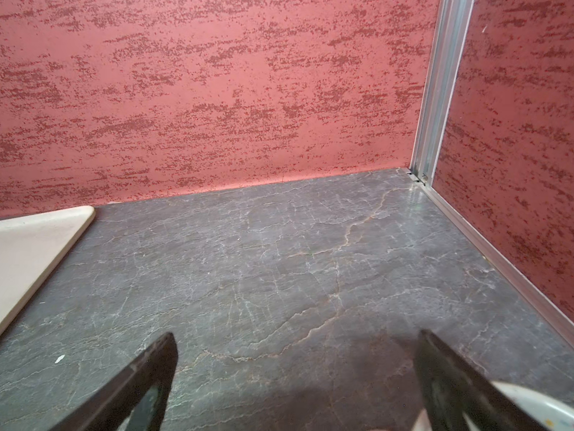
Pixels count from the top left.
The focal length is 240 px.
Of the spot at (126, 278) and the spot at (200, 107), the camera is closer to the spot at (126, 278).
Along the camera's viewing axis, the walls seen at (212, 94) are 398 millimetres out.
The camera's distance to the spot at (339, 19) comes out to 352 millimetres.
